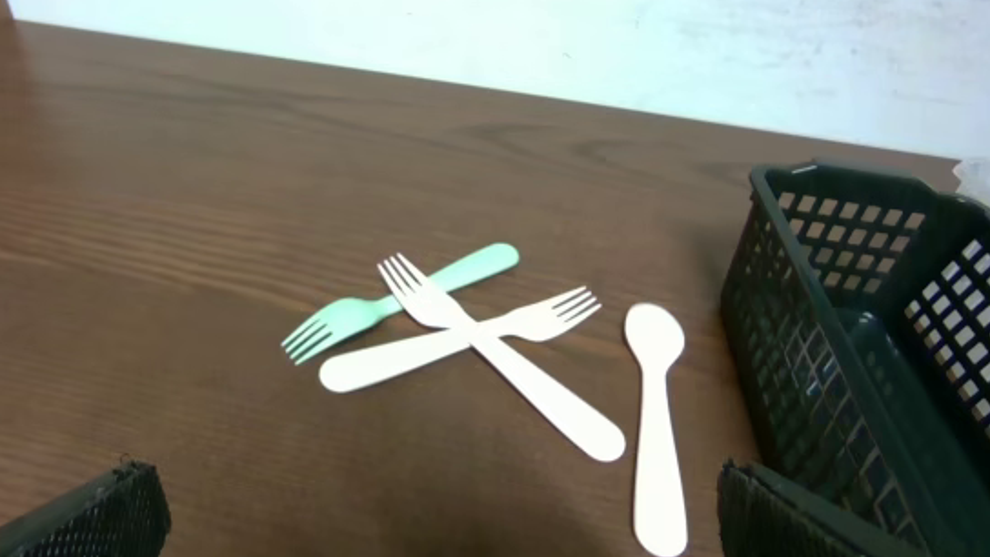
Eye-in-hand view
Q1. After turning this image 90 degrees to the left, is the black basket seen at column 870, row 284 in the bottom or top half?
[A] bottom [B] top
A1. B

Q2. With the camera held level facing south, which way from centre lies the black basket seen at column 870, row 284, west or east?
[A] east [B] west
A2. B

